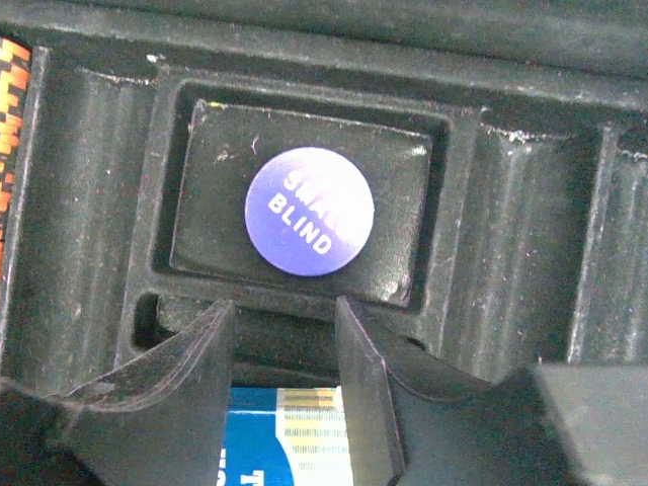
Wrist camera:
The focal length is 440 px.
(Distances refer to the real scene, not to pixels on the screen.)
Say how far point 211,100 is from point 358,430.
124mm.

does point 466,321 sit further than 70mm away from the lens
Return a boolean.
True

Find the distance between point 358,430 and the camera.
101mm.

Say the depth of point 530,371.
37mm.

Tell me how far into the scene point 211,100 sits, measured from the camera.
161mm.

